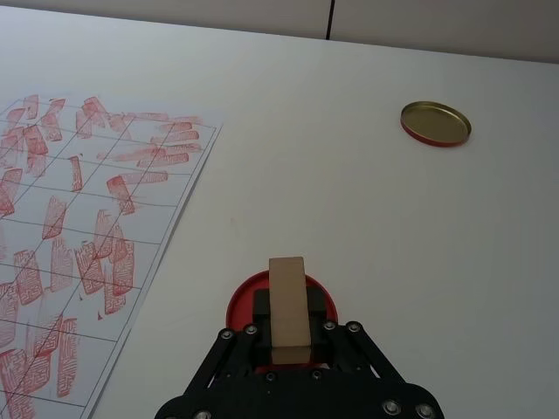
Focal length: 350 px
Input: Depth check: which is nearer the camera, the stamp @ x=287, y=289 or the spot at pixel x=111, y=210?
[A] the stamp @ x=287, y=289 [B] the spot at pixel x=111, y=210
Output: [A]
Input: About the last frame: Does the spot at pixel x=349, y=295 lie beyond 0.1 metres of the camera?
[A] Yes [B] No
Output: [A]
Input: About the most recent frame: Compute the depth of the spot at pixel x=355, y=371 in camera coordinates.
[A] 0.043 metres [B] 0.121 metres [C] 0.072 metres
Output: [B]
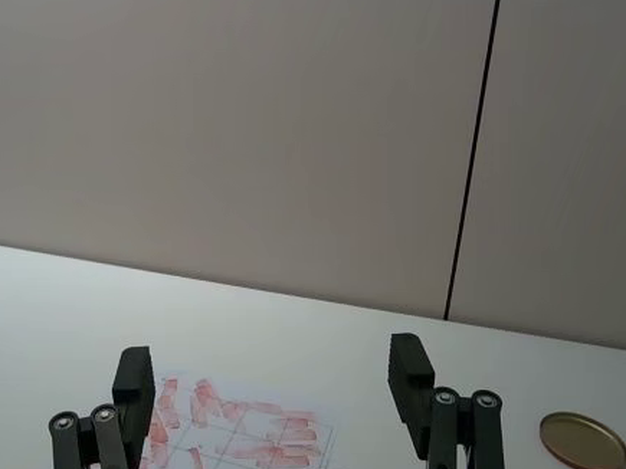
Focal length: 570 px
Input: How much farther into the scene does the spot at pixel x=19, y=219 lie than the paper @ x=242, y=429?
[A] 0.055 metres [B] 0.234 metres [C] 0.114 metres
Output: [B]
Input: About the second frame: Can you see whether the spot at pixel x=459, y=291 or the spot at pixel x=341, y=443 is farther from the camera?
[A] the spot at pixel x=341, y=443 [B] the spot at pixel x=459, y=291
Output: [B]
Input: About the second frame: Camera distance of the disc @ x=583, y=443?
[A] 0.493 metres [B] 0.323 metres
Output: [A]
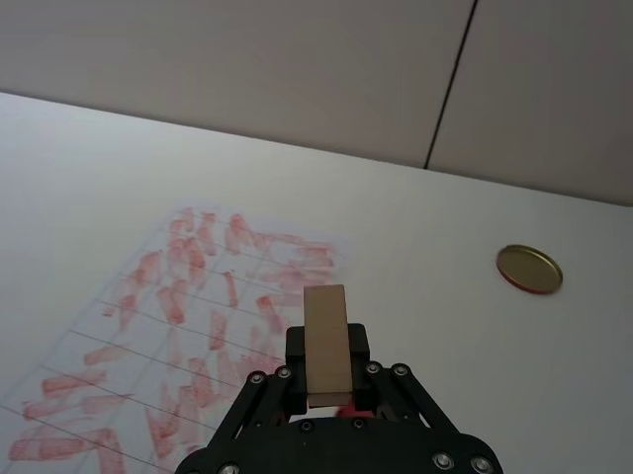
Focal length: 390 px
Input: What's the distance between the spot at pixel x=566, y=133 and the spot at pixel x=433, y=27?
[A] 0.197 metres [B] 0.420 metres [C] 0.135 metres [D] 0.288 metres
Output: [A]
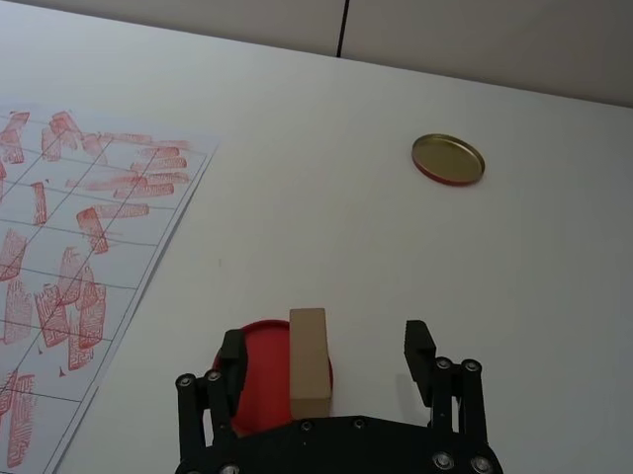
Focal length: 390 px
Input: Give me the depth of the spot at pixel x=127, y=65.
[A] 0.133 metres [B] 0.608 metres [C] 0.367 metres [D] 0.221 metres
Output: [C]
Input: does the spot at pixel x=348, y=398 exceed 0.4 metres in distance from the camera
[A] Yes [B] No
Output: [B]
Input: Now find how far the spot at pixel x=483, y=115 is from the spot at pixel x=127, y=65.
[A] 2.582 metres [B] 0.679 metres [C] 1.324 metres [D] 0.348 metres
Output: [D]
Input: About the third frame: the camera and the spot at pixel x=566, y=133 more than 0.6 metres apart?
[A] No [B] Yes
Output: [A]
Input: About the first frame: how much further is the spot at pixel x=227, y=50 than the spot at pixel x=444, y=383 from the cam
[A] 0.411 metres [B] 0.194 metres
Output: [B]
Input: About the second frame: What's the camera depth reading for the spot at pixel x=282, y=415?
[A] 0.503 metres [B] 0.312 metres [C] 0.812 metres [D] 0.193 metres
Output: [A]
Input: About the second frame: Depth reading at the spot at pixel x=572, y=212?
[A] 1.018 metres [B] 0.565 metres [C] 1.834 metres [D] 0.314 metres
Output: [B]
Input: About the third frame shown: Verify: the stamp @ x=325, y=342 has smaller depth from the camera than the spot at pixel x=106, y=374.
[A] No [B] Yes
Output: [B]
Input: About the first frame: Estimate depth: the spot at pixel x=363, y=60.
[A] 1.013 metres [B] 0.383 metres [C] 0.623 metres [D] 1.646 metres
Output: [B]
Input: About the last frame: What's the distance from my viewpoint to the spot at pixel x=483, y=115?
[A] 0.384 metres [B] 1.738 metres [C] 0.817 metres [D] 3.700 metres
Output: [A]
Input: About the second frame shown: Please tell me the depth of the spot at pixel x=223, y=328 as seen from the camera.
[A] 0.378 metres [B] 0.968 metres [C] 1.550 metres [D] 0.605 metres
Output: [D]
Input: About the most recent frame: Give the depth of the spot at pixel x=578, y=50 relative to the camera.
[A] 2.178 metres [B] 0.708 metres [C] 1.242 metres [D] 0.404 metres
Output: [D]
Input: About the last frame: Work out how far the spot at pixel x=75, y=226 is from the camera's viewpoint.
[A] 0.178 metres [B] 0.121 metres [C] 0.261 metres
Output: [C]
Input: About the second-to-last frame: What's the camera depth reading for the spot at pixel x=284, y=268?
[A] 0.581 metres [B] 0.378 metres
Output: [B]
